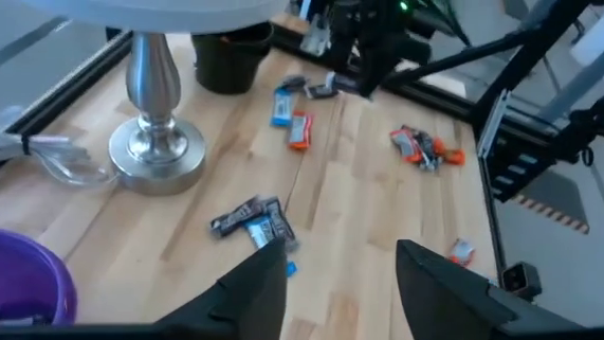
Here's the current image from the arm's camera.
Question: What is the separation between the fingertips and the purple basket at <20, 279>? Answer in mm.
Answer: about 362 millimeters

